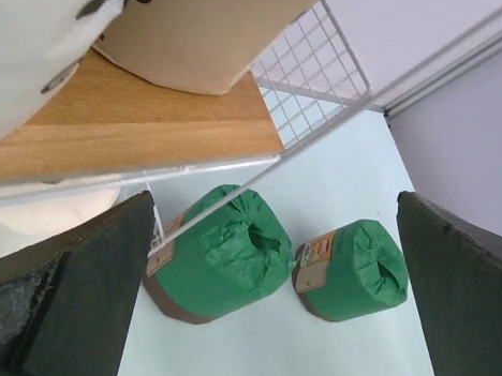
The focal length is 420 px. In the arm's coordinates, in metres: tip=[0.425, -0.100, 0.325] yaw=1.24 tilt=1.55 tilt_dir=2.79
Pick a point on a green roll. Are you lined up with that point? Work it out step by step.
Green roll: pixel (352, 272)
Spot straight below the gripper: (40, 355)
Gap right in the picture ≈ 0.283 m
Gap up in the picture ≈ 0.110 m
Picture right, in the arm's axes = (cos(yaw), sin(yaw)) = (cos(1.24), sin(1.24)) = (0.325, 0.946)
Picture up, in the arm's axes = (-sin(yaw), cos(yaw)) = (-0.946, 0.325)
Move = gap right × picture right + gap up × picture up = 0.283 × (0.325, 0.946) + 0.110 × (-0.946, 0.325) = (-0.012, 0.303) m
New position = tip + move = (0.425, -0.100) + (-0.012, 0.303) = (0.413, 0.203) m
Distance to move = √((-0.012)² + 0.303²) = 0.303 m
Lined up (within 0.02 m)? 0.303 ≥ 0.02, so no
